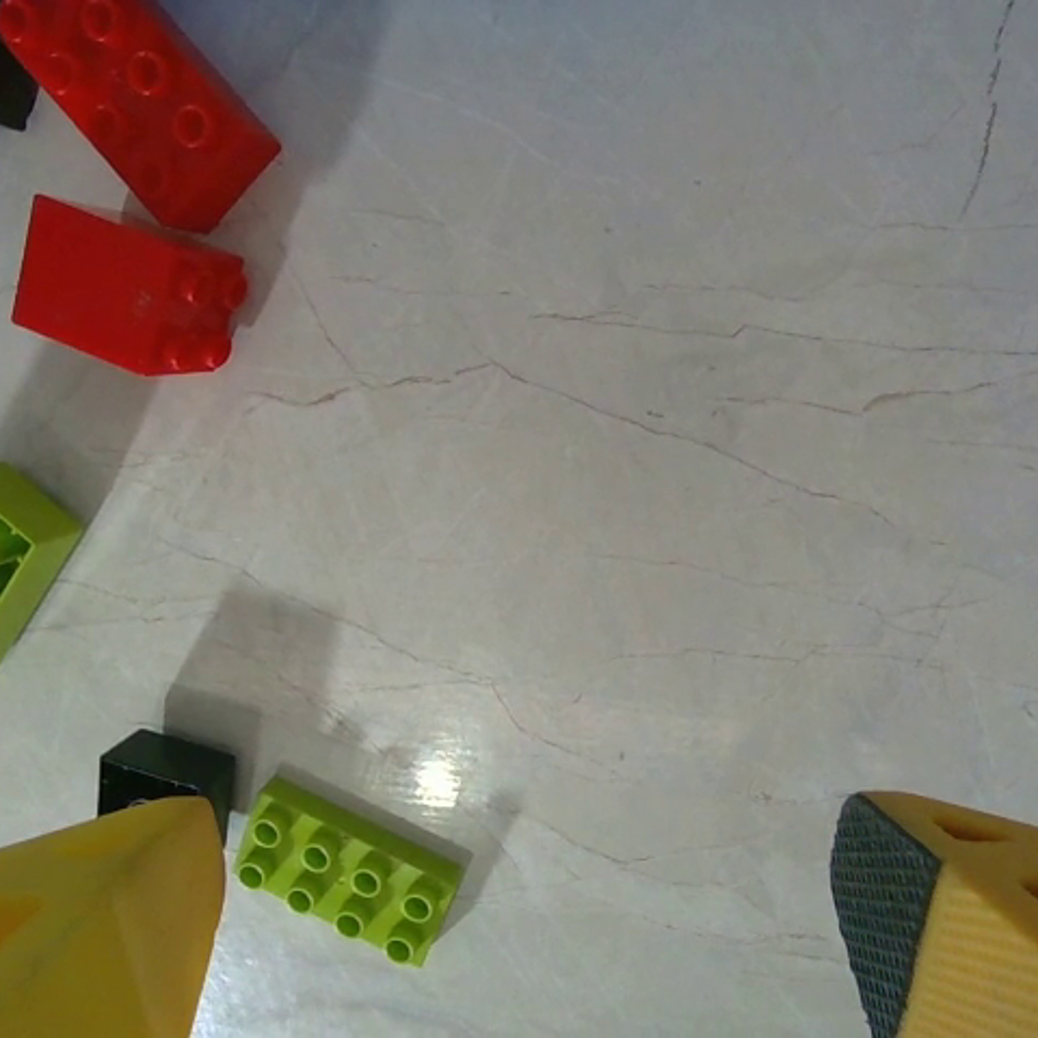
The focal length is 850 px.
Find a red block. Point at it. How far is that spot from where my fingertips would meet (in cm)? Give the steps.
Where the fingertips would meet: pixel (529, 842), depth ~ 9.3 cm
Red block: pixel (120, 65), depth ~ 19.7 cm
Forward = object depth - fingertip depth = 19.7 - 9.3 = 10.4 cm
Right of the fingertips ~ -9.4 cm
Down from the fingertips ~ -14.2 cm
Distance = sqrt(forward**2 + right**2 + down**2) = sqrt(10.4**2 + (-9.4)**2 + (-14.2)**2) = 20.0 cm
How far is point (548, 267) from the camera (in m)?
0.208
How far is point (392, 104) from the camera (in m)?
0.207
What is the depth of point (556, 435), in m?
0.216
